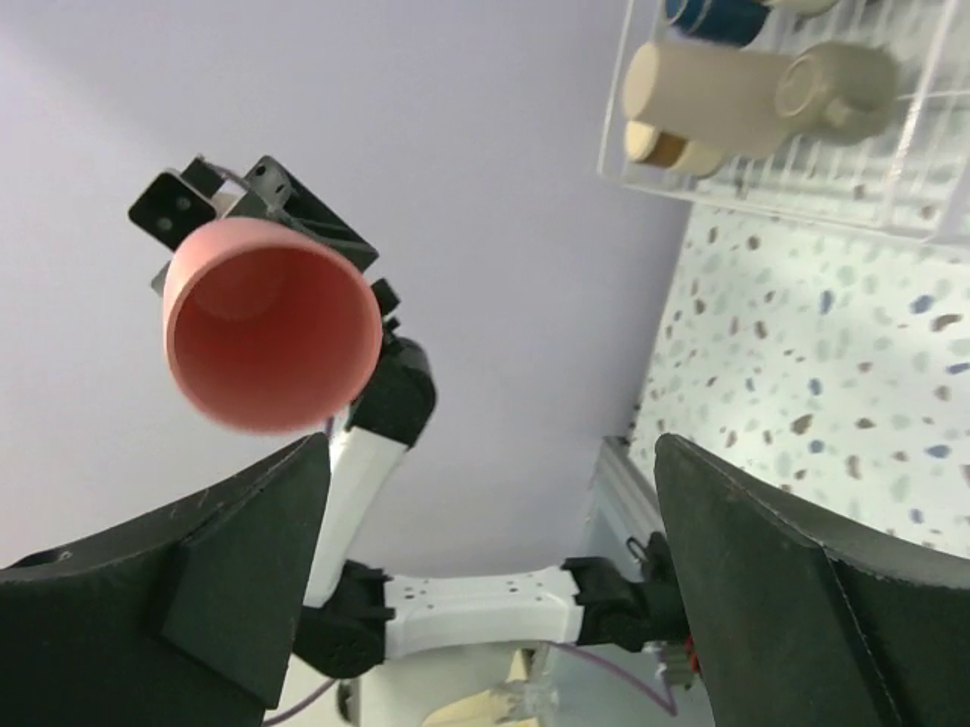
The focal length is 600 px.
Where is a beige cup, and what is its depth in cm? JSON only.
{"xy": [837, 91], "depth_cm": 39.1}
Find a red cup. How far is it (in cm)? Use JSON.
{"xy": [270, 321], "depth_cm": 29.2}
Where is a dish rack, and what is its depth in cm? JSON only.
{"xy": [901, 182], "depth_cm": 44.2}
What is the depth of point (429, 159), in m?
0.691
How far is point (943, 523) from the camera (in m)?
0.396
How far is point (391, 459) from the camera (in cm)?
48.1
